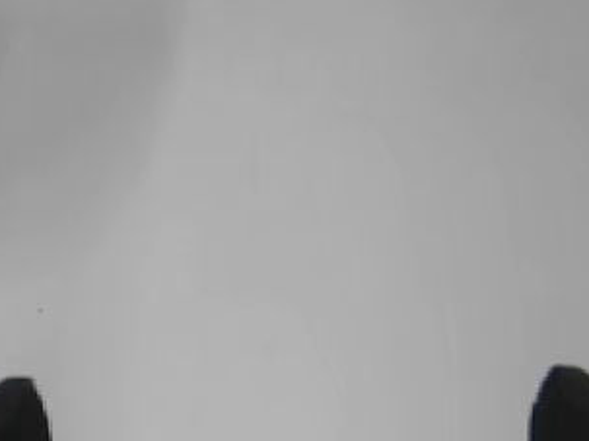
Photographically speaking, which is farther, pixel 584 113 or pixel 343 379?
pixel 584 113

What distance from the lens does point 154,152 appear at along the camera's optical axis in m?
0.422

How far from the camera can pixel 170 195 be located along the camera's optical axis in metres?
0.407

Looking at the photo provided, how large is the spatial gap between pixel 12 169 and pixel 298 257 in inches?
5.12

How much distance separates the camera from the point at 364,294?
38.1cm

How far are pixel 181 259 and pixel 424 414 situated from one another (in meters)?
0.116

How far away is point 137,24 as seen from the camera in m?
0.471

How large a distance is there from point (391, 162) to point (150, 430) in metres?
0.161

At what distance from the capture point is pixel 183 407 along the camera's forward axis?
34.8cm

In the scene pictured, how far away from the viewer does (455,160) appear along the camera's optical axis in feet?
1.398

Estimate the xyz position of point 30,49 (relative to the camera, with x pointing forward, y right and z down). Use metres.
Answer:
(0.458, -0.125, -0.081)

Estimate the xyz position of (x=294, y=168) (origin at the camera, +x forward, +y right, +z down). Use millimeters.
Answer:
(420, 0, -23)

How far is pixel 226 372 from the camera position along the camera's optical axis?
1.171ft

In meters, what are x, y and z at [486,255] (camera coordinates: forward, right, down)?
(0.395, 0.080, 0.015)

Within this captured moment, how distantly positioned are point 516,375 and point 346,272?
78mm

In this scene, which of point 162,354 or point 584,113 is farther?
point 584,113

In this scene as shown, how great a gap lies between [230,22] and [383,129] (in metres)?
0.099

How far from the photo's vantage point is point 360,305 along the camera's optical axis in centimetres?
37.7

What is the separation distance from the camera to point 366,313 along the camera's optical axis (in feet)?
1.232

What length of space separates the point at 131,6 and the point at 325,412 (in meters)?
0.238

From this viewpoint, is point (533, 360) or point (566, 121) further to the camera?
point (566, 121)
